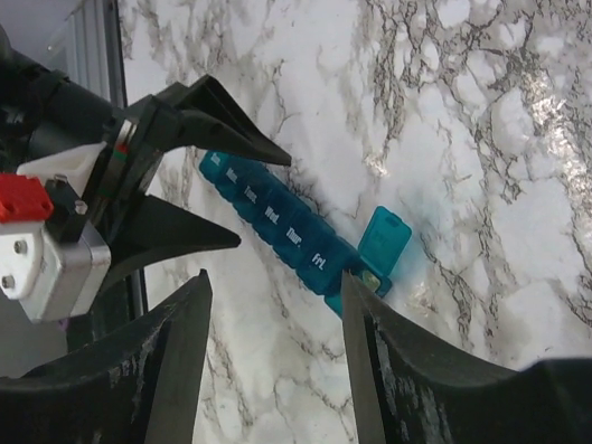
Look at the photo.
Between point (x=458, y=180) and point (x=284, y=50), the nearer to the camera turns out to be point (x=458, y=180).
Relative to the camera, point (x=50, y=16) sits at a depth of 63 centimeters.
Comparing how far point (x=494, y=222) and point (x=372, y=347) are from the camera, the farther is point (x=494, y=222).
